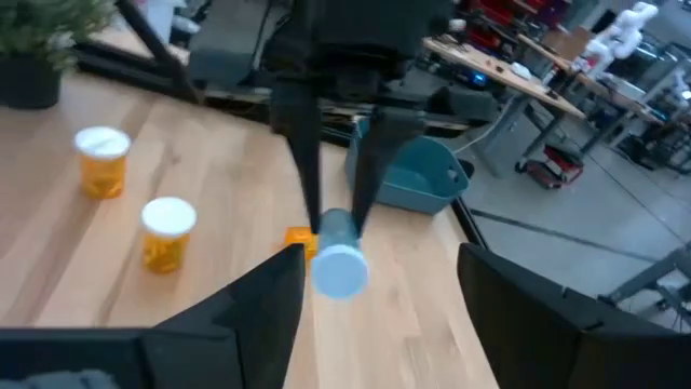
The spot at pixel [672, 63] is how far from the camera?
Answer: 3.674 meters, roughly.
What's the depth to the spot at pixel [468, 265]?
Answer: The spot at pixel [468, 265] sits about 0.098 meters away.
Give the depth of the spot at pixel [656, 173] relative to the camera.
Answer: Approximately 4.888 meters.
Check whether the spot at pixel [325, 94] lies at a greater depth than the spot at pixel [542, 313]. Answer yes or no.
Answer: yes
